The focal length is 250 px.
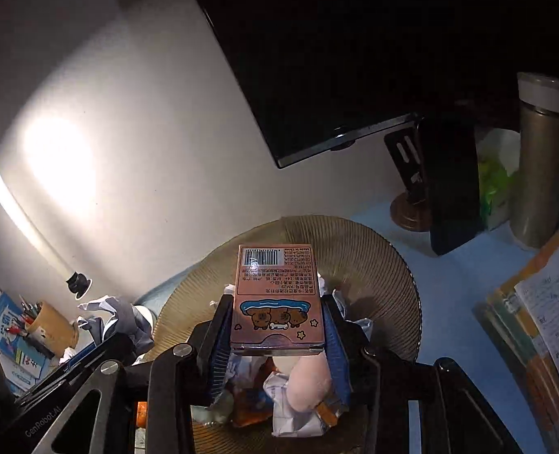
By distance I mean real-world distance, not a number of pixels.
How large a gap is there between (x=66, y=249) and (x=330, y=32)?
499 millimetres

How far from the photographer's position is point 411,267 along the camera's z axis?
26.9 cm

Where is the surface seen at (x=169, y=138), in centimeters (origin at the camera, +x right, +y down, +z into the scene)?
(-13.7, -11.2, 28.1)

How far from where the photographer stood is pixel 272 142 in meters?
0.20

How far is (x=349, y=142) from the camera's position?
0.680ft

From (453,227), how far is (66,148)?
519 mm

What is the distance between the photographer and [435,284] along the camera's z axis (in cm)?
23.6

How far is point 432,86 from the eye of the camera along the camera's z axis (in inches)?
6.74

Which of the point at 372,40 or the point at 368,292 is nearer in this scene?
the point at 372,40

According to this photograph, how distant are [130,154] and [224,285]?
0.21m

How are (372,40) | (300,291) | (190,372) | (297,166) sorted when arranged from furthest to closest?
1. (297,166)
2. (372,40)
3. (300,291)
4. (190,372)

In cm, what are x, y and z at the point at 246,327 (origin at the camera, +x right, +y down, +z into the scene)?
(-1.4, 4.2, 10.0)

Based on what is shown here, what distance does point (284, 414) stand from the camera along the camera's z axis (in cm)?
15.6

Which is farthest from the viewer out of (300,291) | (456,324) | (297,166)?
(297,166)

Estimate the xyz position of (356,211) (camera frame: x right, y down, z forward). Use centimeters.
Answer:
(11.9, -2.5, 37.8)

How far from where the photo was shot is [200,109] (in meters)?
0.27

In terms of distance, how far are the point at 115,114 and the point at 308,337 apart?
32.9 cm

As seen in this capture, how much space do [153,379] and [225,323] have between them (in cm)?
4.3

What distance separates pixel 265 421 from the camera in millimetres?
178

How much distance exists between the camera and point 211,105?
10.62 inches

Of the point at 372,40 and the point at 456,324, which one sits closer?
the point at 372,40

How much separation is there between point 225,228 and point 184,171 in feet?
0.34

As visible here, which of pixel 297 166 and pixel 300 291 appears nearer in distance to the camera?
pixel 300 291
